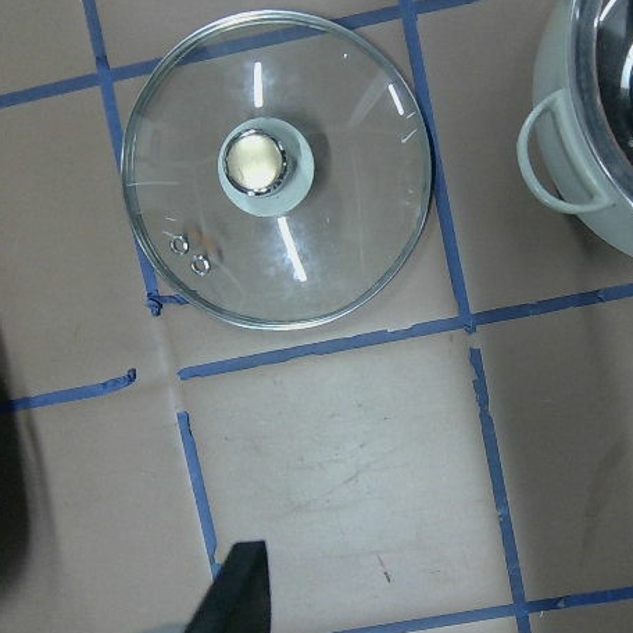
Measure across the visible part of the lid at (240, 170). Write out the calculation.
Physical size ≈ 23.9 cm
Endpoints: (122, 170), (429, 170)
Size in pixels = 429 − 122 = 307 px
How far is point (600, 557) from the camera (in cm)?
51.4
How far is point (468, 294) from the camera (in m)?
0.499
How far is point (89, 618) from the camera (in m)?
0.542
